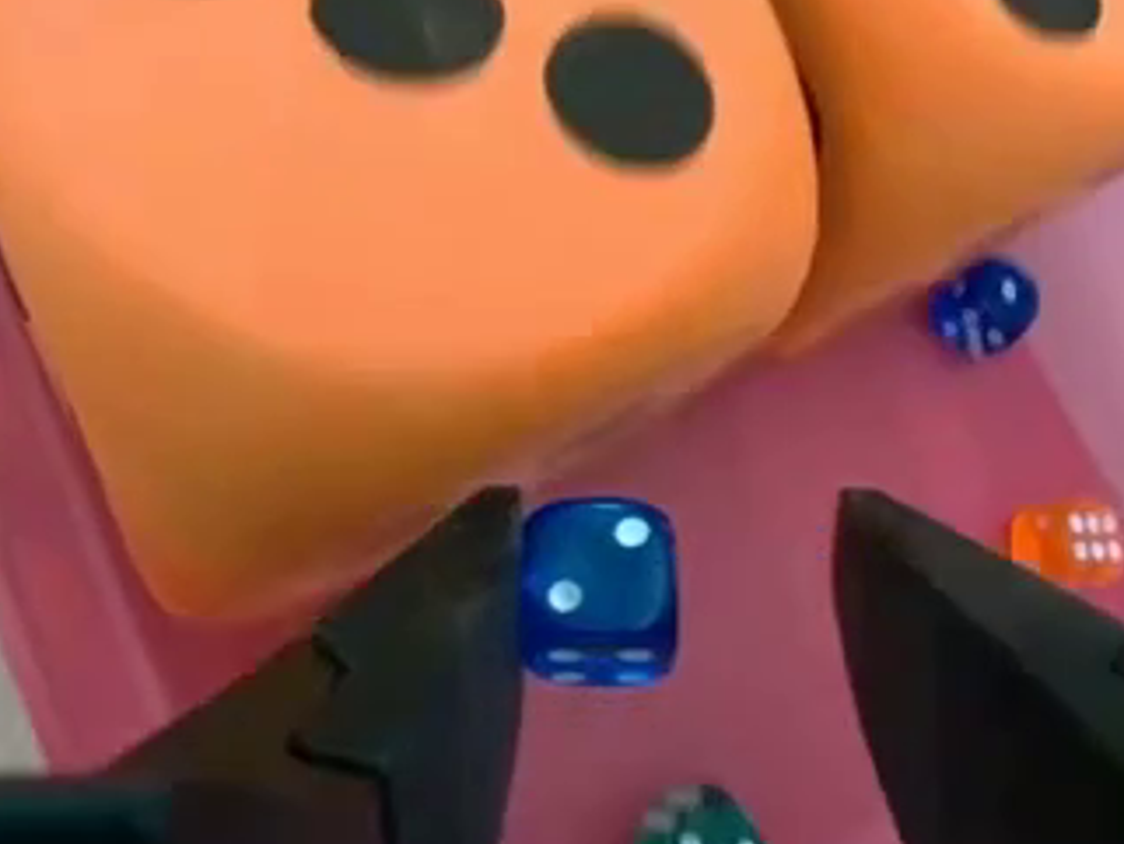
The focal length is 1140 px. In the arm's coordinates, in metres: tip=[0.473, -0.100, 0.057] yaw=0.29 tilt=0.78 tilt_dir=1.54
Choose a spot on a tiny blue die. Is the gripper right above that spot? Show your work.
Tiny blue die: at (597, 541)
Spot straight below the gripper: (694, 541)
Offset right in the image ≈ -0.011 m
Offset up in the image ≈ -0.001 m
Image right, in the arm's axes = (cos(yaw), sin(yaw)) = (cos(0.29), sin(0.29)) = (0.958, 0.286)
Image up, in the arm's axes = (-sin(yaw), cos(yaw)) = (-0.286, 0.958)
Move = offset right × image right + offset up × image up = -0.011 × (0.958, 0.286) + (-0.001) × (-0.286, 0.958) = (-0.010, -0.004) m
Target = tip + move = (0.473, -0.100) + (-0.010, -0.004) = (0.463, -0.104) m
Length of the move = √((-0.010)² + (-0.004)²) = 0.011 m
Lined up (within 0.02 m)? 0.011 < 0.02, so yes
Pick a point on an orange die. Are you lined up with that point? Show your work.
Orange die: at (1069, 544)
Spot straight below the gripper: (694, 541)
Offset right in the image ≈ 0.095 m
Offset up in the image ≈ 0.017 m
Image right, in the arm's axes = (cos(yaw), sin(yaw)) = (cos(0.29), sin(0.29)) = (0.958, 0.286)
Image up, in the arm's axes = (-sin(yaw), cos(yaw)) = (-0.286, 0.958)
Move = offset right × image right + offset up × image up = 0.095 × (0.958, 0.286) + 0.017 × (-0.286, 0.958) = (0.086, 0.043) m
Target = tip + move = (0.473, -0.100) + (0.086, 0.043) = (0.559, -0.057) m
Length of the move = √(0.086² + 0.043²) = 0.096 m
Lined up (within 0.02 m)? 0.096 ≥ 0.02, so no
